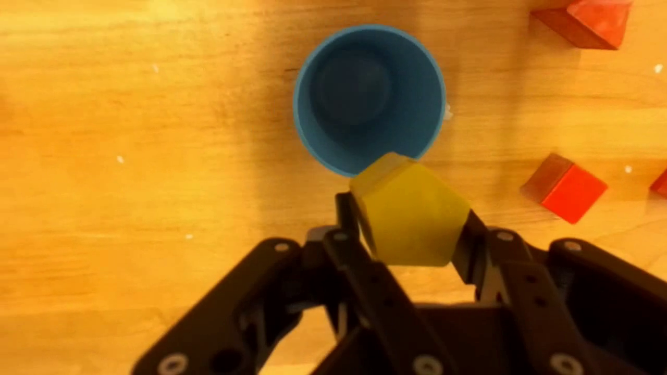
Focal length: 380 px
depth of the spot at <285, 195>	30 centimetres.
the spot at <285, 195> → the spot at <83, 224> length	16 centimetres.
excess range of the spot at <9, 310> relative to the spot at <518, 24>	7 centimetres.
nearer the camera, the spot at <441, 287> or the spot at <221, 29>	The spot at <221, 29>.
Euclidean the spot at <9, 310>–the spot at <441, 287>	37 centimetres.
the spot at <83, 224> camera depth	30 centimetres.
